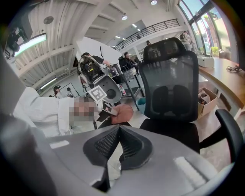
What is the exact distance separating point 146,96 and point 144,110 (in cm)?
60.8

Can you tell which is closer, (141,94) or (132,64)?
(141,94)

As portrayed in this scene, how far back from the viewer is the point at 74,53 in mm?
1883

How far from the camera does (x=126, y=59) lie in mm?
2378

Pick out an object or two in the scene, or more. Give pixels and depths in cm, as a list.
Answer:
- cloth [121, 114]: 31.8 cm

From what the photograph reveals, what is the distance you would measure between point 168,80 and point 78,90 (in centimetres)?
531.7

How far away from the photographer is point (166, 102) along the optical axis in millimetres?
399

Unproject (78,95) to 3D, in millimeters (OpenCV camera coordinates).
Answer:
(-2703, -60, 3164)

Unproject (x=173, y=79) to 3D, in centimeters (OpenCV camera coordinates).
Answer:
(39.0, -12.6, 34.1)

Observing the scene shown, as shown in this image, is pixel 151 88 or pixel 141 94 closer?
pixel 151 88

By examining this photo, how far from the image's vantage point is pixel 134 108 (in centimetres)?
137.7

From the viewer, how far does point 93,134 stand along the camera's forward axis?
6.1cm

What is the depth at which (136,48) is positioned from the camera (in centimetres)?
473.7

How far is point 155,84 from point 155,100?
0.456 feet

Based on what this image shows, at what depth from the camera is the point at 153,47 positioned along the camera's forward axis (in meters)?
0.359

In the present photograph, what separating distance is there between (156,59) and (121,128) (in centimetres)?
54.7

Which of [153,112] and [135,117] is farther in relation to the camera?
[135,117]

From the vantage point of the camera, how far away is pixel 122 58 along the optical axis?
7.852ft
